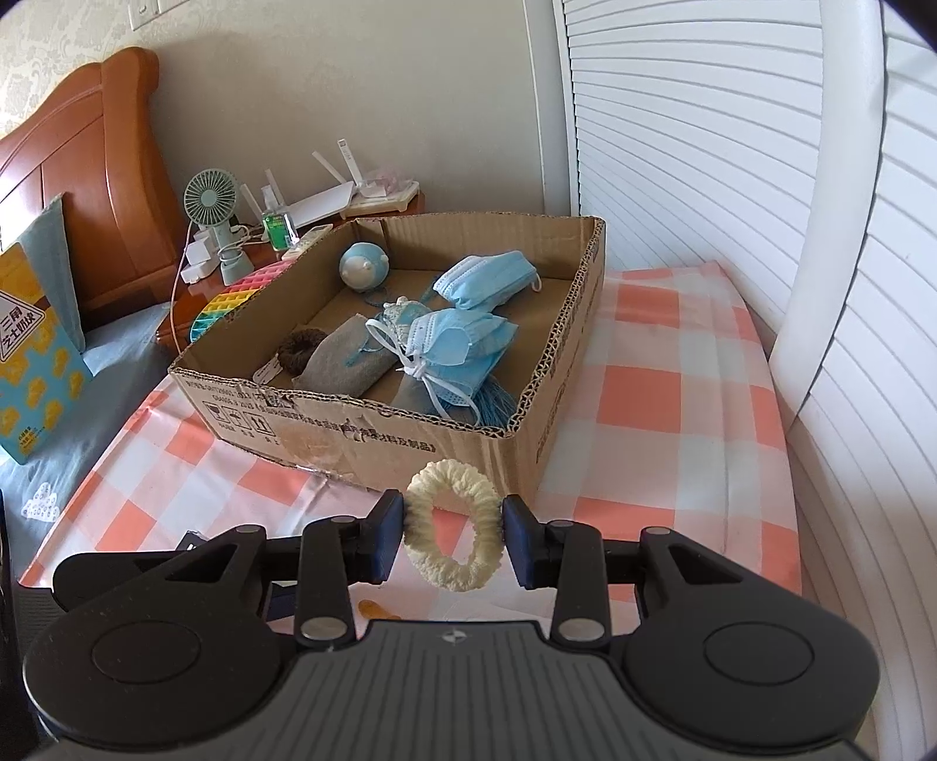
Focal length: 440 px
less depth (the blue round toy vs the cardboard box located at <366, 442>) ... cardboard box
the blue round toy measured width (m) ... 0.046
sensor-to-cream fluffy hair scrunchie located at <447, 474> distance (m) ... 0.140
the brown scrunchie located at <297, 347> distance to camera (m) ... 0.342
